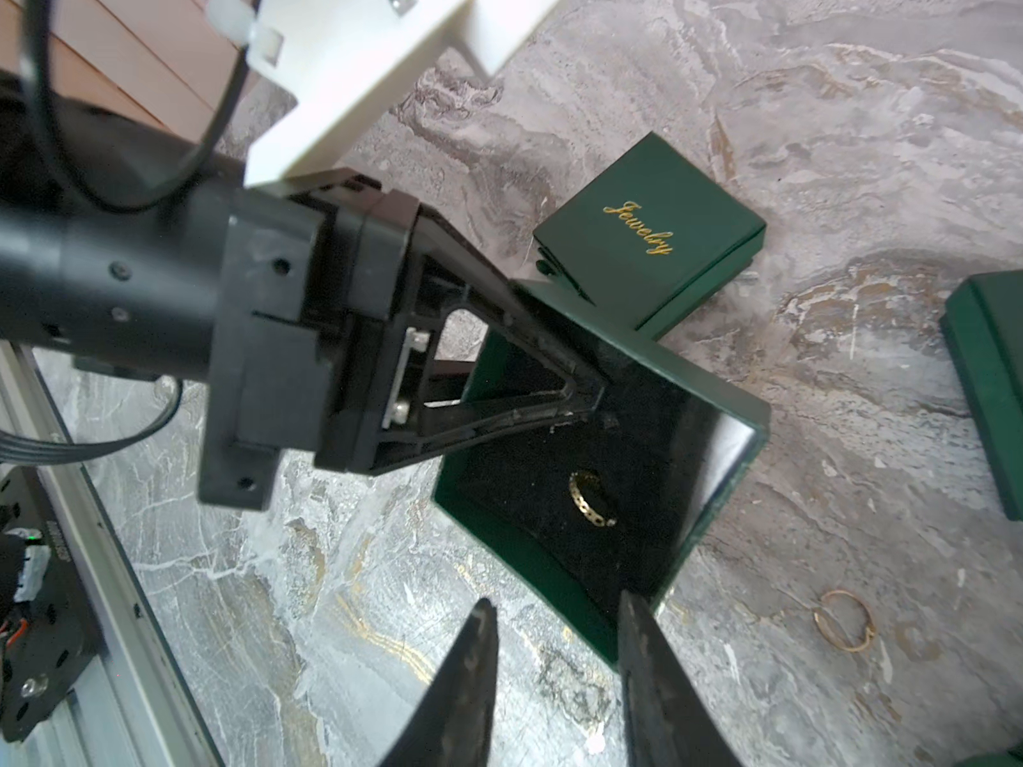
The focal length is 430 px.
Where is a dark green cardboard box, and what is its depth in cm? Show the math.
Position in the image: (649, 241)
Opposite edges: (595, 178), (701, 303)
Span in the image = sqrt((701 - 595)^2 + (303 - 178)^2) = 164 px
Physical span: about 8.8 cm
Distance = focal length * physical span / span in the image = 430 * 8.8 / 164 = 23.1 cm
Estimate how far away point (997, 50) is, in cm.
23.0
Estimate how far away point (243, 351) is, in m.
0.082
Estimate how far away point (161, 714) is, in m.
0.248
